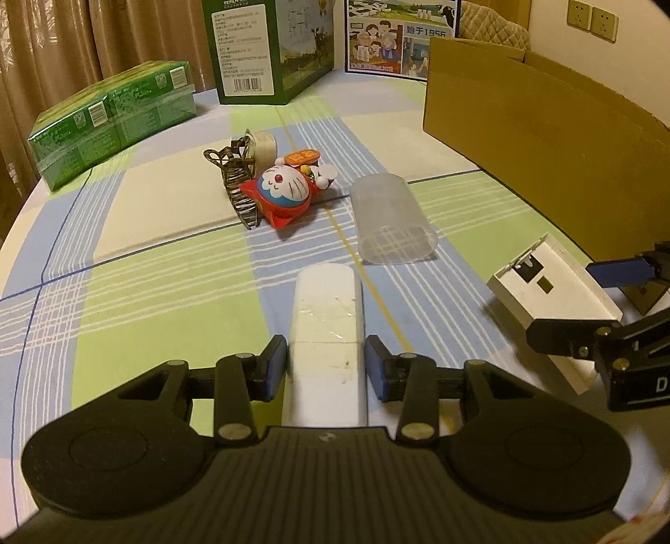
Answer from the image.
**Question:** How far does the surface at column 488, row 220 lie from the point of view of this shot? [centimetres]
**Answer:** 24.4 centimetres, roughly.

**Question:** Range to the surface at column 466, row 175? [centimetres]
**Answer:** 29.2 centimetres, roughly.

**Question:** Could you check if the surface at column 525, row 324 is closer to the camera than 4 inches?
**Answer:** No

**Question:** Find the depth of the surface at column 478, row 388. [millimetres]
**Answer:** 75 millimetres or so.

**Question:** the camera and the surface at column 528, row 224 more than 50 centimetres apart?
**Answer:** No

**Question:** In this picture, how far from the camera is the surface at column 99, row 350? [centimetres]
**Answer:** That's 16.7 centimetres.

